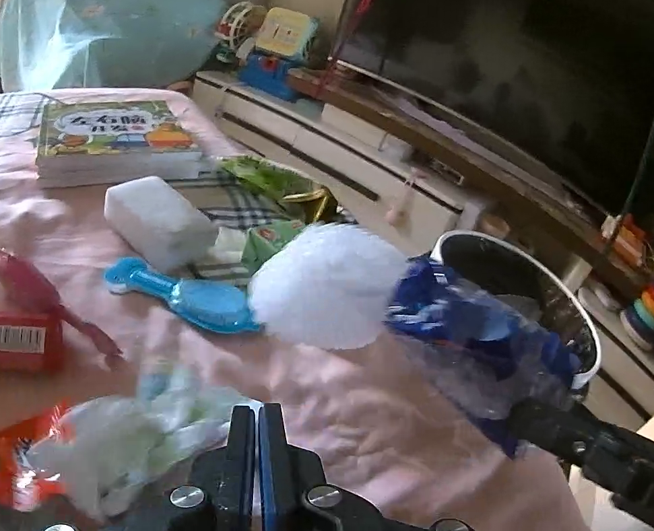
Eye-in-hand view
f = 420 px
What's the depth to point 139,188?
287 mm.

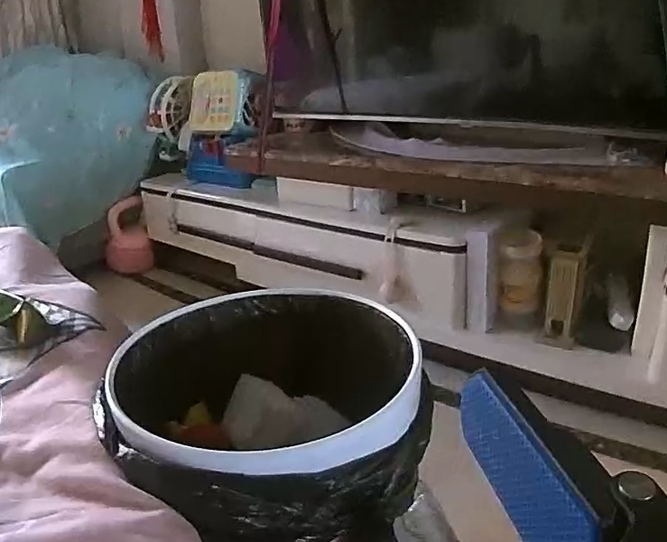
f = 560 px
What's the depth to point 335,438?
270 mm.

